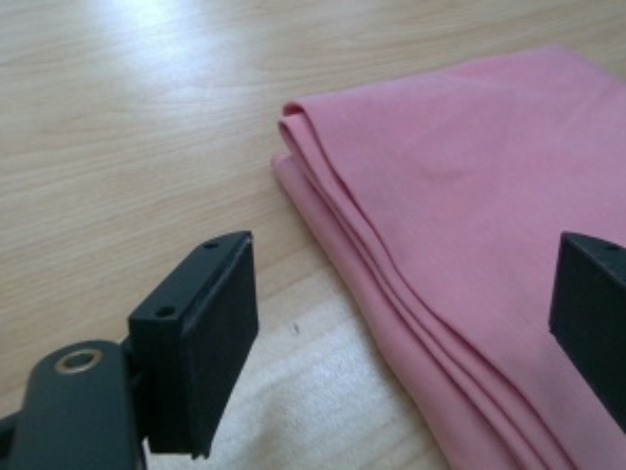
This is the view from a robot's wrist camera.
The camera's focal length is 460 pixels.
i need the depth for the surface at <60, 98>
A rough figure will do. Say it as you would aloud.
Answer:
eight inches
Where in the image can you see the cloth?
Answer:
<576, 221>
